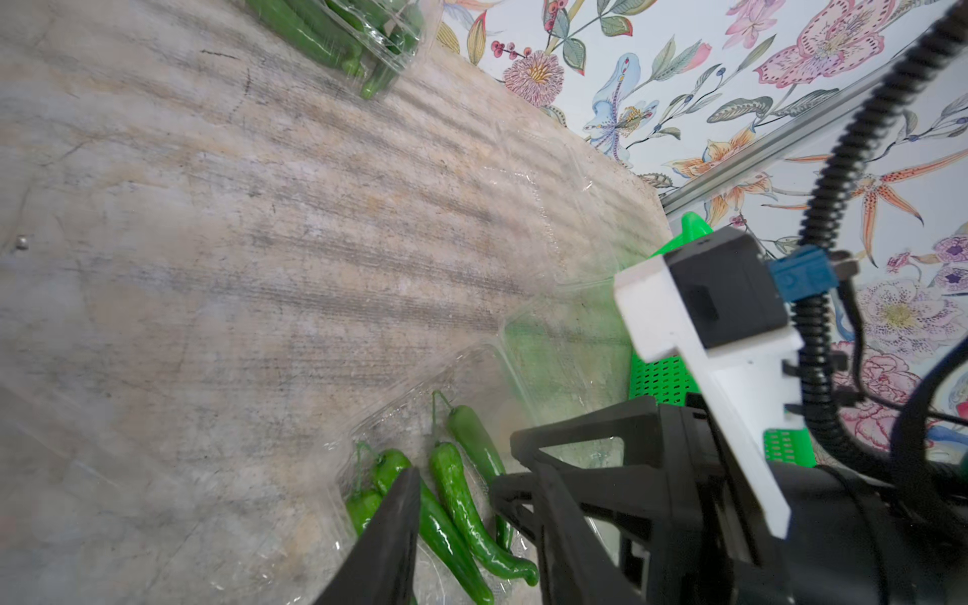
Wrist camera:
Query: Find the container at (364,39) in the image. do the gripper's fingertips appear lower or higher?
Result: The gripper's fingertips are lower in the image.
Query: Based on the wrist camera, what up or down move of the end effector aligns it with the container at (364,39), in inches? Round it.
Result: 5 inches up.
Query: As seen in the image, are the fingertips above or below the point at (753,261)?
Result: The fingertips appear below the point at (753,261) in the image.
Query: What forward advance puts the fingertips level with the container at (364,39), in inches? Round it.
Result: Around 10 inches to go.
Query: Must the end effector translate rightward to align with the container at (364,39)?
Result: No.
